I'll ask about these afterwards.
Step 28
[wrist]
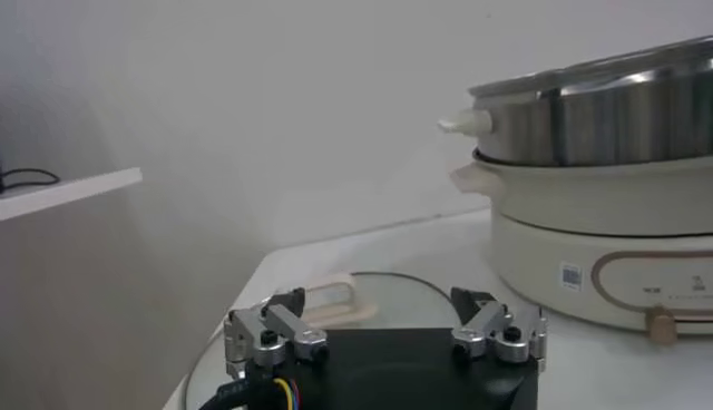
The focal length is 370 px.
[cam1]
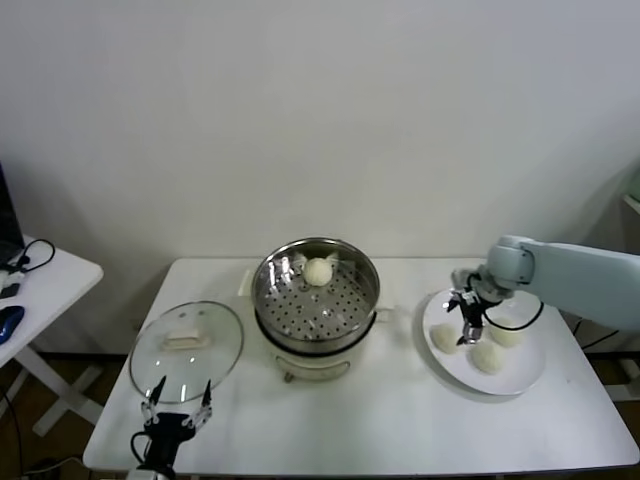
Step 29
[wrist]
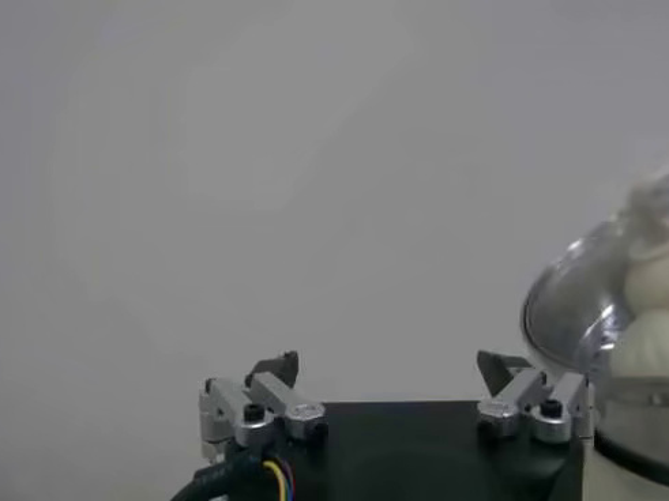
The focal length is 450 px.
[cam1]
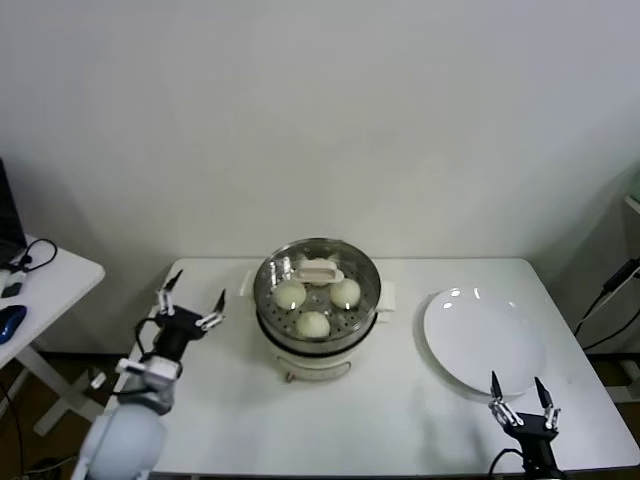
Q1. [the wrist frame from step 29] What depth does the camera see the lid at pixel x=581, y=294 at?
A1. ~360 millimeters

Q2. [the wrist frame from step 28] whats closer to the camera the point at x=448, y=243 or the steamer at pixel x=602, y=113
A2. the steamer at pixel x=602, y=113

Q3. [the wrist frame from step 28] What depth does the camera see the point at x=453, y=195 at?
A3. ~685 millimeters

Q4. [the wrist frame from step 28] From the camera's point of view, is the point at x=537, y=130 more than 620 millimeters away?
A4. no

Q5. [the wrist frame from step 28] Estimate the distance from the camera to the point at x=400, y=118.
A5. ~649 millimeters

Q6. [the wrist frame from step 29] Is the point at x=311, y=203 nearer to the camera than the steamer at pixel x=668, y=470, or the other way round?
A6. the steamer at pixel x=668, y=470

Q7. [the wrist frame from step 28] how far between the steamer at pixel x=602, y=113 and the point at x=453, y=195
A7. ~427 millimeters

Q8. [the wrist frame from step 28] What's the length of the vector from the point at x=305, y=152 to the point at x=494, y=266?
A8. ~380 millimeters

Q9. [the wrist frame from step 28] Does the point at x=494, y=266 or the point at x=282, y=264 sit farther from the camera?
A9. the point at x=282, y=264

